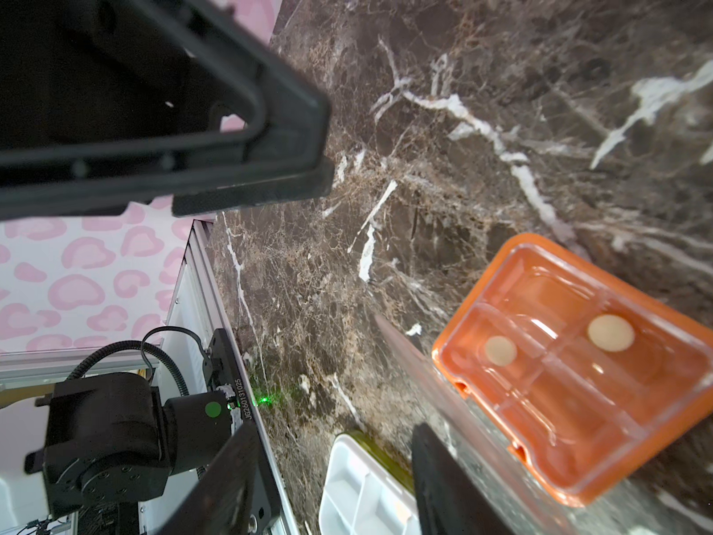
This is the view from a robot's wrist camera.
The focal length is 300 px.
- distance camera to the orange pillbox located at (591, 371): 10.7 centimeters.
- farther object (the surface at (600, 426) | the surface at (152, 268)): The surface at (152, 268).
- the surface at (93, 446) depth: 19.9 centimeters.
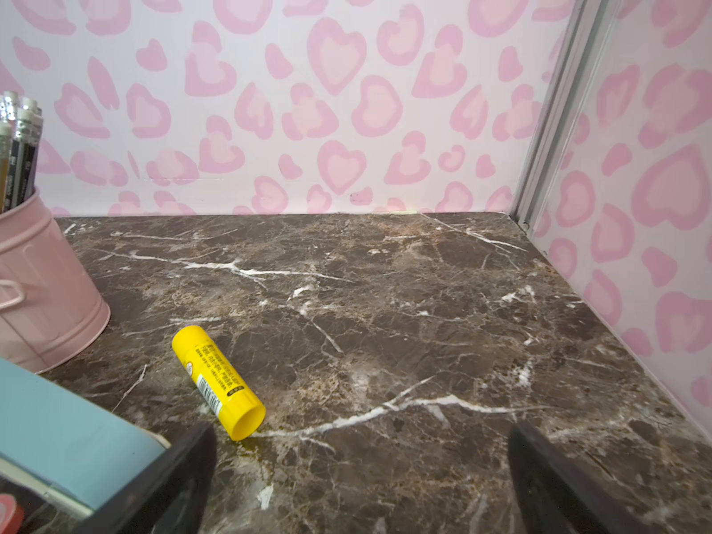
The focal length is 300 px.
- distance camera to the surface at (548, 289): 32.5 centimeters.
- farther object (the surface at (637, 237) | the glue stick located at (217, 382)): The surface at (637, 237).
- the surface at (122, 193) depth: 46.8 centimeters.
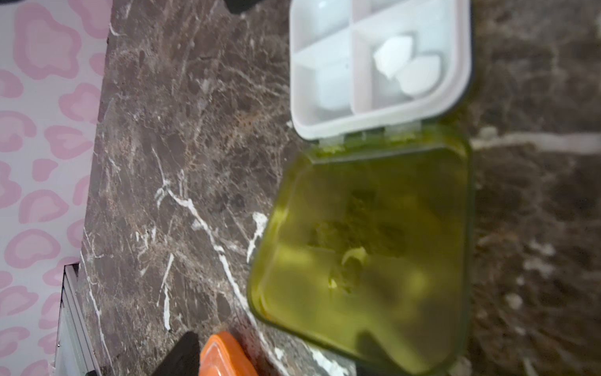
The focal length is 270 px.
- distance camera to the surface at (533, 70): 8.8 centimeters.
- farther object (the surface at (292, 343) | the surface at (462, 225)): The surface at (292, 343).
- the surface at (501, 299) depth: 8.9 centimeters.
